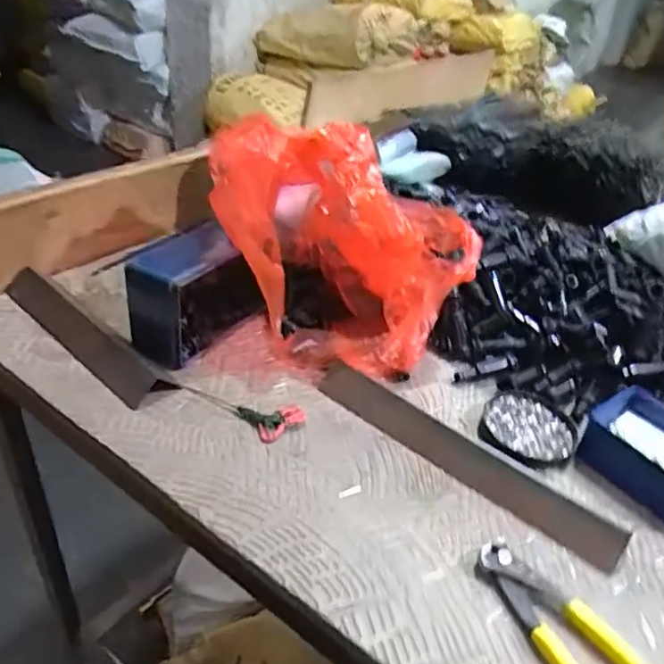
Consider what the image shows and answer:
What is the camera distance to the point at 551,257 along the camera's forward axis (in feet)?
2.436

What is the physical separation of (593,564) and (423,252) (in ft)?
1.103

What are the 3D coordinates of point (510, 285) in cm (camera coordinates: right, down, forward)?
(20.5, -5.4, 68.9)

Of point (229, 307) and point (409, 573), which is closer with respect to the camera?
point (409, 573)

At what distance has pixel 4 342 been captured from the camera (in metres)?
0.593

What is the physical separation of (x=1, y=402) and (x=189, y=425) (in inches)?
13.36

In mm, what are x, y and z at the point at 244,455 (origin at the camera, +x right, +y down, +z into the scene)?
(-72, 102, 497)

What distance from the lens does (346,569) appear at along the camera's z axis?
0.415 meters

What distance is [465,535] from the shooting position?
17.66 inches

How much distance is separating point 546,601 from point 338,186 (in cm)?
43.6

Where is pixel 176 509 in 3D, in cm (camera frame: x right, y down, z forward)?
(-11.6, 13.3, 45.2)

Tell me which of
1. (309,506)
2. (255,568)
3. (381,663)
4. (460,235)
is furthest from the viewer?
(460,235)

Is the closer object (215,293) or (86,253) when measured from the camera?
(215,293)

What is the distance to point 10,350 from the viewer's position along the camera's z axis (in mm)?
585

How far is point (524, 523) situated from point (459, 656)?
0.130 meters

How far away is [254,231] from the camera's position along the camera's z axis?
58.2 cm

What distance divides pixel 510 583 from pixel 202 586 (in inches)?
34.40

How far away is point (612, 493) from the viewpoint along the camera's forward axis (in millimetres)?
512

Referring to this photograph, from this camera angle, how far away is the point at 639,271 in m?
0.783

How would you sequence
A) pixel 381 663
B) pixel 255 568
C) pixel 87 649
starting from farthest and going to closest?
pixel 87 649, pixel 255 568, pixel 381 663

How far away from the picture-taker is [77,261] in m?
0.741

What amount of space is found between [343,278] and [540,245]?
280mm
